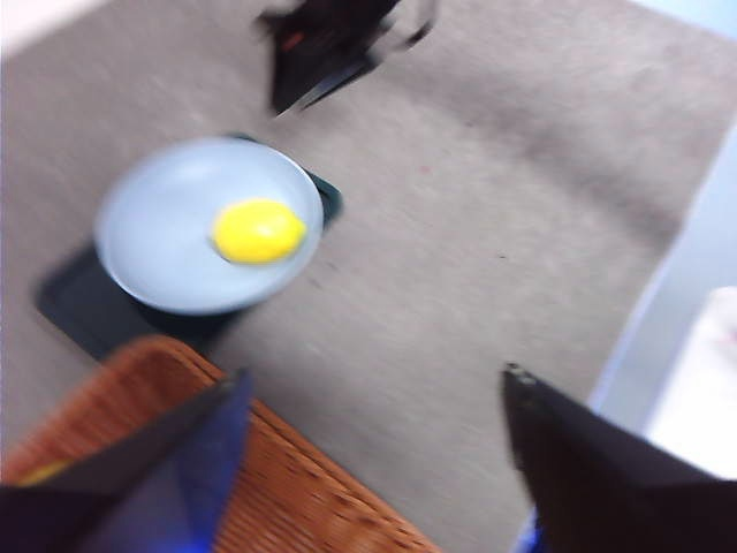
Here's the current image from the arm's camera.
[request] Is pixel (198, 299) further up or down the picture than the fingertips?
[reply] up
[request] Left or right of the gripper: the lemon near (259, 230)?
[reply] left
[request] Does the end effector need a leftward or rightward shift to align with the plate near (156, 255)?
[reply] left
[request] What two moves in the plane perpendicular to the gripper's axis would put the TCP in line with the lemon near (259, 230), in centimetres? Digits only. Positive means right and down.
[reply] [-10.1, 4.9]
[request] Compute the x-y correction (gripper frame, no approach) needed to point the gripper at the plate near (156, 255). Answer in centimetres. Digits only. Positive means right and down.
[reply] [-21.0, 8.3]
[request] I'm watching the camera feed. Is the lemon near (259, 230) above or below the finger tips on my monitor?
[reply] above
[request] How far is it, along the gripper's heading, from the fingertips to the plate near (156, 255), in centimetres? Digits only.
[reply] 35.9
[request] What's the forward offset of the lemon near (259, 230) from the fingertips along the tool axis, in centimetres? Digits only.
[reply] 32.2
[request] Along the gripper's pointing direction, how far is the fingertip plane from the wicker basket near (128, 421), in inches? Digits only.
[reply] 8.5
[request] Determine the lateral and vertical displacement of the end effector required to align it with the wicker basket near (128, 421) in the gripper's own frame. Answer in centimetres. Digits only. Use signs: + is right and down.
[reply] [-18.7, 16.8]
